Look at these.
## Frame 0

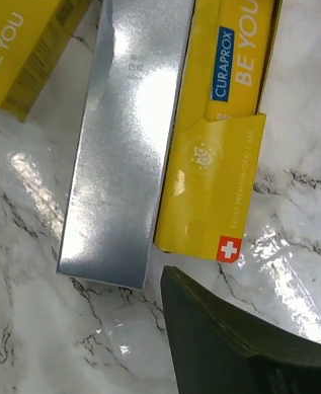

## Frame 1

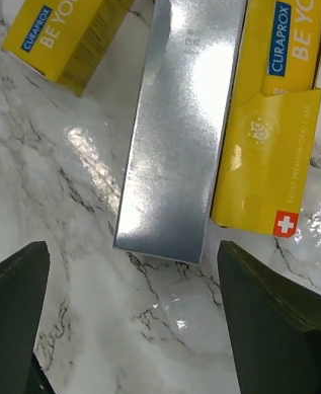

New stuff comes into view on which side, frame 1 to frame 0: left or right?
right
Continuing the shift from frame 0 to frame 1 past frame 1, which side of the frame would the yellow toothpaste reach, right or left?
right
